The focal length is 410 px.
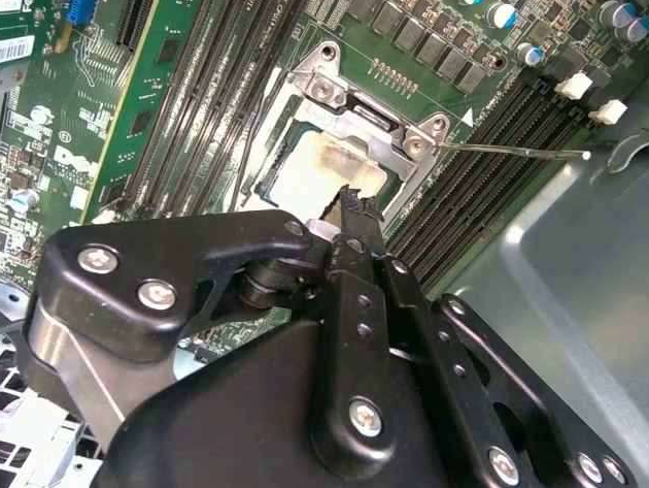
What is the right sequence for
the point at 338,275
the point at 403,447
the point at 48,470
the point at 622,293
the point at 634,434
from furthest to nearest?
the point at 48,470 → the point at 622,293 → the point at 634,434 → the point at 338,275 → the point at 403,447

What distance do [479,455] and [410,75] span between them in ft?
0.47

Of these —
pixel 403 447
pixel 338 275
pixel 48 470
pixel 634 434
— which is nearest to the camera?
pixel 403 447

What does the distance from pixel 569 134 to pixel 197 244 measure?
0.17m

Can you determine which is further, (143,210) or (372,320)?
(143,210)

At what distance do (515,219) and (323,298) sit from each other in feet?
0.48

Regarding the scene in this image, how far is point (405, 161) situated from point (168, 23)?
0.343 ft

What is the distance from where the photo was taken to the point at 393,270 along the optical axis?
12.5 cm

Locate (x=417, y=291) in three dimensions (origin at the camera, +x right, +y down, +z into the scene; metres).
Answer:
(0.027, 0.014, 0.118)

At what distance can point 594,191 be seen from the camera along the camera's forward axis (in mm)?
174

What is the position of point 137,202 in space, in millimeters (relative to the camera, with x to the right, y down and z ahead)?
(-87, -19, 189)

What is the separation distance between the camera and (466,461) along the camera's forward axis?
65mm

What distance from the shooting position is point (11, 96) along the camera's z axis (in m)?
0.17

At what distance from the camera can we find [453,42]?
15.8cm

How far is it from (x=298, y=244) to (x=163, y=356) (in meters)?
0.05

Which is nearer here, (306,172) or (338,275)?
(338,275)

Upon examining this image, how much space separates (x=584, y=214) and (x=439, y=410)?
0.14 metres

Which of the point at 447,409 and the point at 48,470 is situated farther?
the point at 48,470

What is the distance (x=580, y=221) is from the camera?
0.570 ft

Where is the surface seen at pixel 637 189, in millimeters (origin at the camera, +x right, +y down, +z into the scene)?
(121, -21, 156)

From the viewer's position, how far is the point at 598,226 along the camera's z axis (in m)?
0.17

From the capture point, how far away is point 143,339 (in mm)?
65

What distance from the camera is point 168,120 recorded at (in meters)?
0.17
